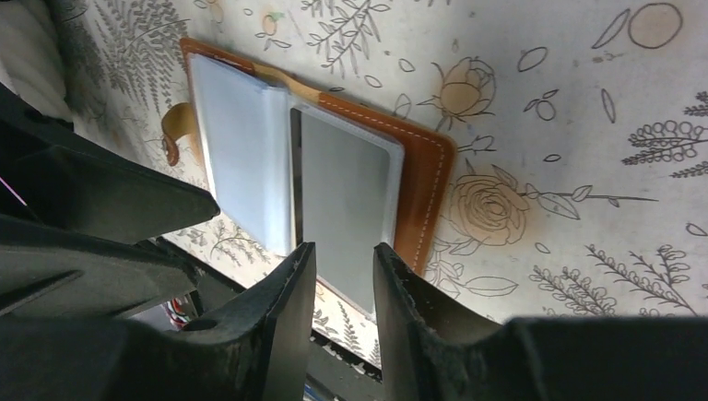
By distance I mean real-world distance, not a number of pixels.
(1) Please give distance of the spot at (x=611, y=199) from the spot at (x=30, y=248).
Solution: Straight line: 16.7 centimetres.
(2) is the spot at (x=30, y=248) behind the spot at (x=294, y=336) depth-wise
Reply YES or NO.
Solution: YES
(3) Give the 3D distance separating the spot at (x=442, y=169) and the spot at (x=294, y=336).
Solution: ~7.3 centimetres
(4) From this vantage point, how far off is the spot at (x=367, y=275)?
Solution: Approximately 17.4 centimetres.
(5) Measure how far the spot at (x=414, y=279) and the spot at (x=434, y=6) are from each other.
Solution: About 7.8 centimetres, straight-line.
